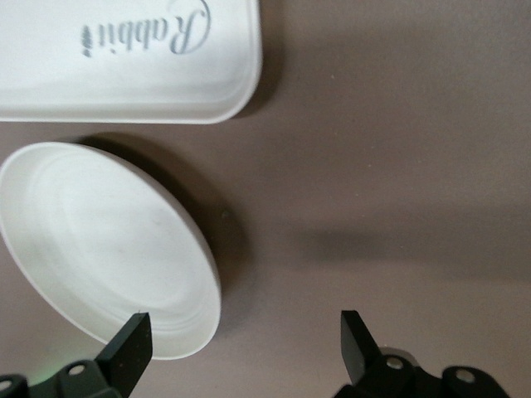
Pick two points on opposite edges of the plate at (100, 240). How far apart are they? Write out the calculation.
Physical size ≈ 19.4 cm
Edges: (13, 152), (206, 345)
Size in pixels = √((206 − 13)² + (345 − 152)²) = 273 px
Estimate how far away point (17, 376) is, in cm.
10.0
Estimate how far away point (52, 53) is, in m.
0.20
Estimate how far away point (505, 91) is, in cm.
14.1
